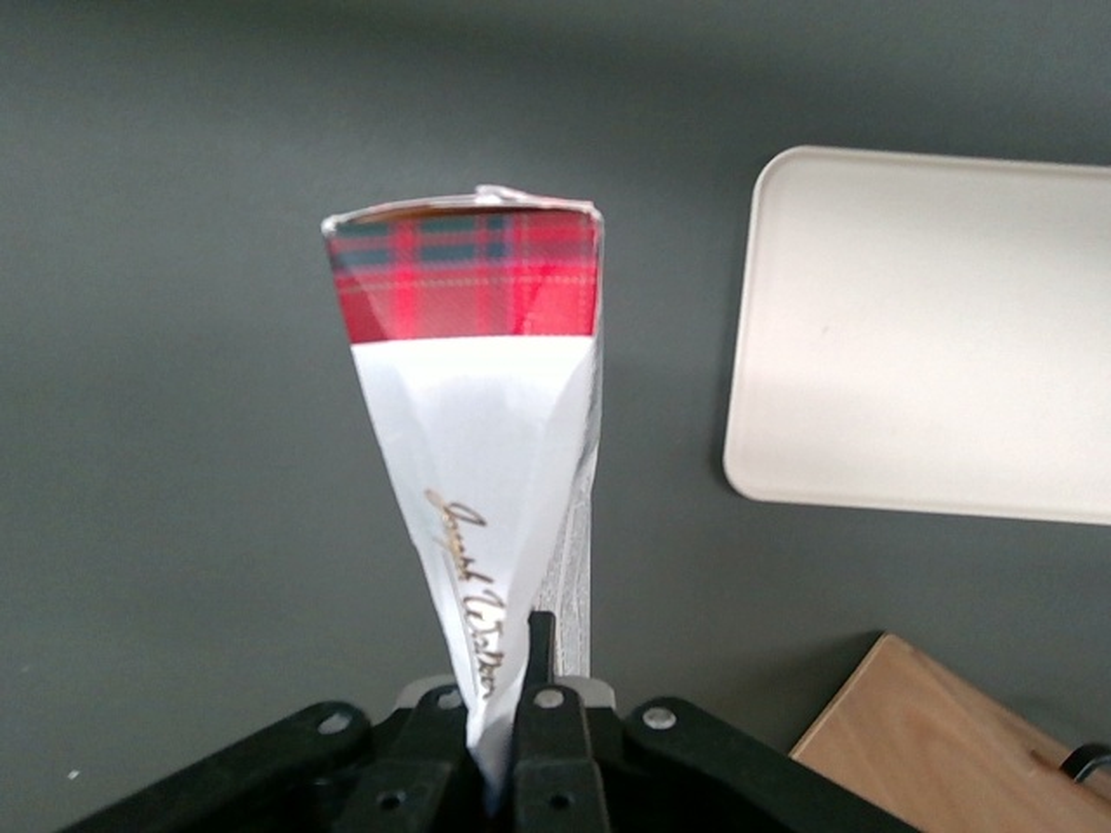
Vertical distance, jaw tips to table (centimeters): 38
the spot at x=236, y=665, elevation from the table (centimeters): 0
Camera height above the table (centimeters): 53
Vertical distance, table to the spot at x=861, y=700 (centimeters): 3
